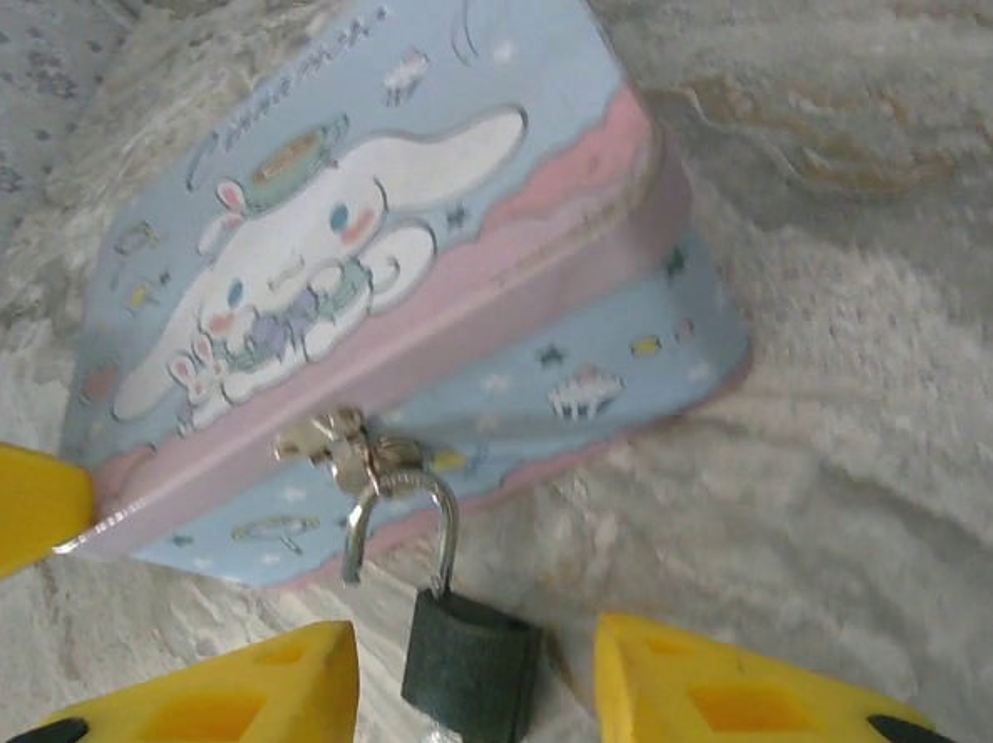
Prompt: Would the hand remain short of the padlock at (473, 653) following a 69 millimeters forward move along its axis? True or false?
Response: false

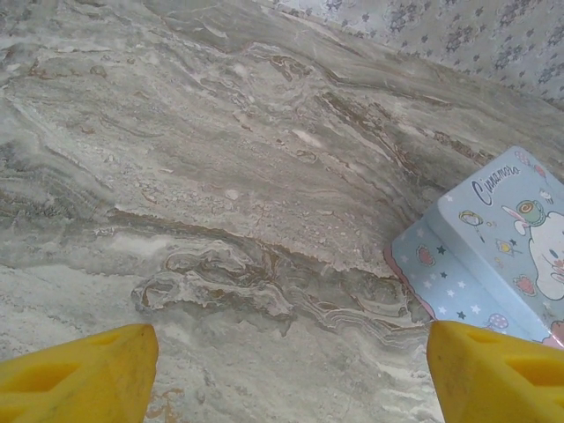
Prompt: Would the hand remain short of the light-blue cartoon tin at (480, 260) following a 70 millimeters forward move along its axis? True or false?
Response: true

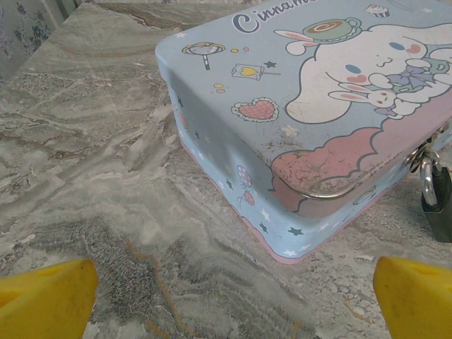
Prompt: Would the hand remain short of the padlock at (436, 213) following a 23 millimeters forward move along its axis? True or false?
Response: true

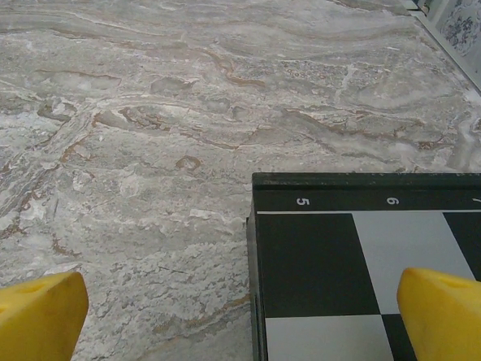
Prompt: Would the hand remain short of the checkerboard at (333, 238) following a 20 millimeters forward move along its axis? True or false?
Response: true

